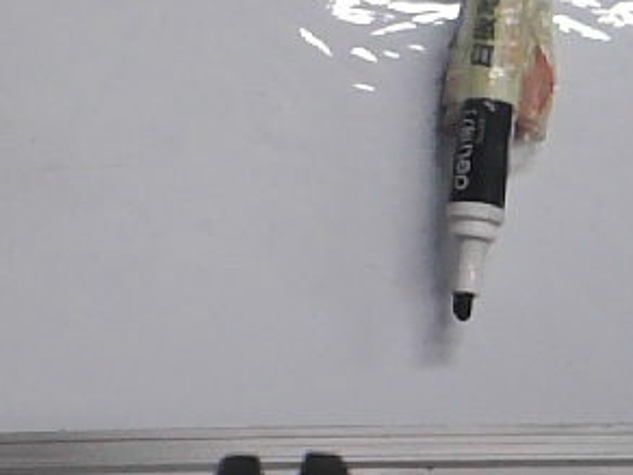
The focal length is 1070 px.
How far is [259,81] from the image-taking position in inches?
11.82

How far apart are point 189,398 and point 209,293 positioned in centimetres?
2.8

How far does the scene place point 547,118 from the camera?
0.292 metres

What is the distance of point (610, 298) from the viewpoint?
292 millimetres

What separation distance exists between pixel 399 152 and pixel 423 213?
0.060 feet

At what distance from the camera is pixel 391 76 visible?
30.2 centimetres

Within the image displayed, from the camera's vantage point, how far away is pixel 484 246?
0.271 meters

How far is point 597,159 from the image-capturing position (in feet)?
0.988

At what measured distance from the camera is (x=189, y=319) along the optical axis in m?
0.285

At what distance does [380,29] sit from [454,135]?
4.1 cm

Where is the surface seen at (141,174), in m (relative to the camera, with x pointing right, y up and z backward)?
(-0.048, 0.017, -0.293)

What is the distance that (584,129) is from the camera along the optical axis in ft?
0.994

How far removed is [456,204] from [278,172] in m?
0.052

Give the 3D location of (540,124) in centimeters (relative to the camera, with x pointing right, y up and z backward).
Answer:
(6.0, 3.0, -28.9)

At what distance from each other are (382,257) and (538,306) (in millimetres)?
44

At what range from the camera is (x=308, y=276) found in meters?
0.289

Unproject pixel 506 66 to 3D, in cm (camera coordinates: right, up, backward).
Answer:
(4.9, 4.4, -27.6)

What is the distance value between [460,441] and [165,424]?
0.077 m

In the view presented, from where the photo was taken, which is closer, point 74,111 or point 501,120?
point 501,120

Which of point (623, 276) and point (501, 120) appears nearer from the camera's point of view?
point (501, 120)
